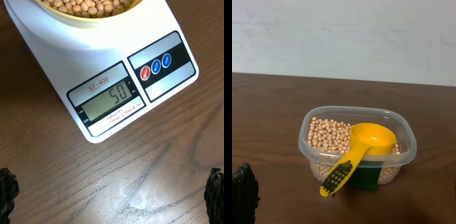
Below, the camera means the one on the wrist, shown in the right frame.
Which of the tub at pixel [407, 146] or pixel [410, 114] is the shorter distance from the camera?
The tub at pixel [407, 146]
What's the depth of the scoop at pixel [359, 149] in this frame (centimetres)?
About 24.8 cm
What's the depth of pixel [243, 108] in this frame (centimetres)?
About 44.3 cm
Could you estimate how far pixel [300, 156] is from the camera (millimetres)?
About 337 mm
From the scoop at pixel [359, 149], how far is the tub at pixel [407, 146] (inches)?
About 3.0 in
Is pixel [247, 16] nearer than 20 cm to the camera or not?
Nope
